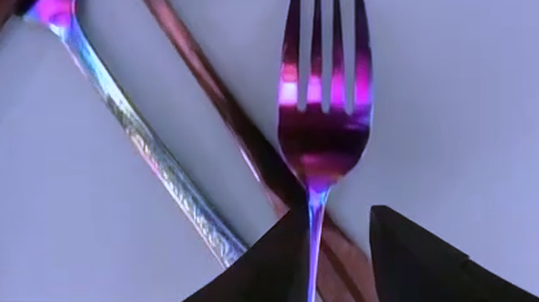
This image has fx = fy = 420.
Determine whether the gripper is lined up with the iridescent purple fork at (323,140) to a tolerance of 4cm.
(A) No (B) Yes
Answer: B
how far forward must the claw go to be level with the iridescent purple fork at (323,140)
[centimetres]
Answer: 1.0cm
